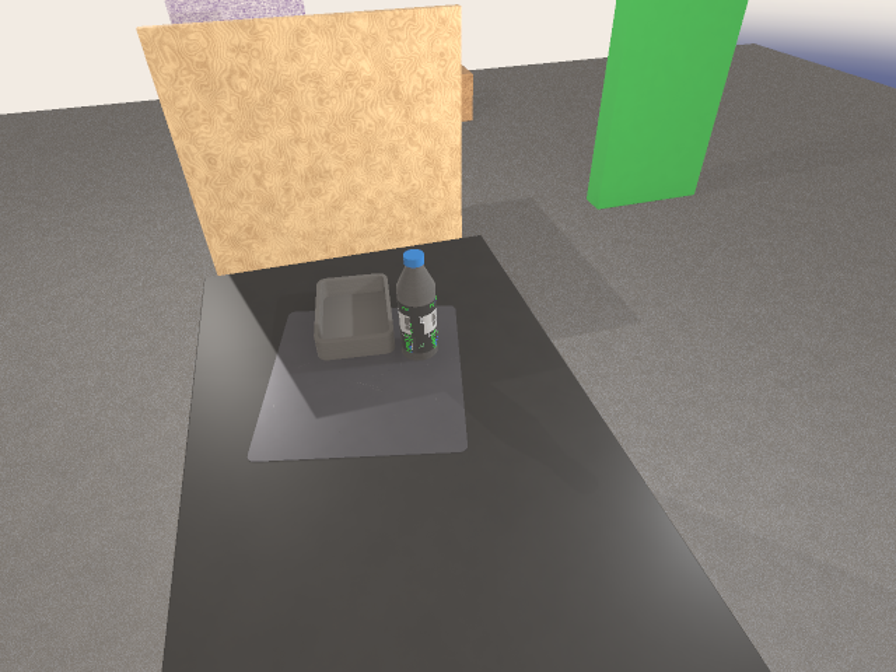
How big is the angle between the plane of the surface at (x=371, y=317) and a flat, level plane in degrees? 0
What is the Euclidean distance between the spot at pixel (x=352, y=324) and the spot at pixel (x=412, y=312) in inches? 7
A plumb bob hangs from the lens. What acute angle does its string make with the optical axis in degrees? 51
